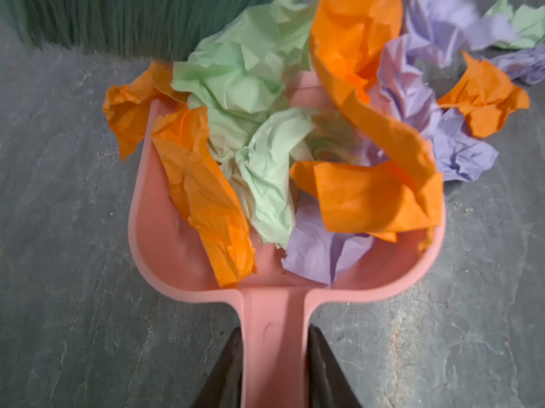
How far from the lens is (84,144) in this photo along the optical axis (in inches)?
9.08

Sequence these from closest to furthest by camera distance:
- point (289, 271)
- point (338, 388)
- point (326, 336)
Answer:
point (338, 388), point (289, 271), point (326, 336)

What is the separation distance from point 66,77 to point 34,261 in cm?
19.4

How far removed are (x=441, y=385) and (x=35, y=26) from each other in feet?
0.892

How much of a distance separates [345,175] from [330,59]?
4.0 cm

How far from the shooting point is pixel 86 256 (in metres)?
0.193

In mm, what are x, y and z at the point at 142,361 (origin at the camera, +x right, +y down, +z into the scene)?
(-92, 105, 163)

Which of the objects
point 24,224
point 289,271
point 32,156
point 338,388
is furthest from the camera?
point 32,156

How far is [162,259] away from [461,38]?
0.488 ft

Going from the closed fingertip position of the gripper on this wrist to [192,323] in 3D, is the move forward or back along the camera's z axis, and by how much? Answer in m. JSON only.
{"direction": "forward", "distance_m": 0.074}

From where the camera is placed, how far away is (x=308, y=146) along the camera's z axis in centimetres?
9.5

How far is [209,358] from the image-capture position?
15.9cm

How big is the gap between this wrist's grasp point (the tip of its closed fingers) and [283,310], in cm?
1.5

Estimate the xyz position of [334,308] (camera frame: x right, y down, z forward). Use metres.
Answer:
(0.044, 0.070, 0.161)

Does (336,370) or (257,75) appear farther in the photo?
(257,75)

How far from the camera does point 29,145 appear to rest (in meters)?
0.237

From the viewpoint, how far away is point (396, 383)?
0.144m

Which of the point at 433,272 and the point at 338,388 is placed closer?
the point at 338,388

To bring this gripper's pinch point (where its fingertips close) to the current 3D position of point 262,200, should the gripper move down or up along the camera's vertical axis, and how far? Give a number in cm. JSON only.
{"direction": "up", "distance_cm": 5.3}

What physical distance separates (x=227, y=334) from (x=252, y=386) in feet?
0.360

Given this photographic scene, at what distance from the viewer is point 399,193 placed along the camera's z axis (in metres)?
0.072

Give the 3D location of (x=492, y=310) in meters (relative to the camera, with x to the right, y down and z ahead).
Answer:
(0.150, 0.068, 0.152)

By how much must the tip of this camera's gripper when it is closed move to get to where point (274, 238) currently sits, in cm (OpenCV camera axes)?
(0.0, -3.8, 0.7)

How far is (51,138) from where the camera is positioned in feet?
0.778

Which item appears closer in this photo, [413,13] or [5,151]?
[413,13]

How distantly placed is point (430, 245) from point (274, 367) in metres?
0.067

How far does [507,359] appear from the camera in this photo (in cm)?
14.2
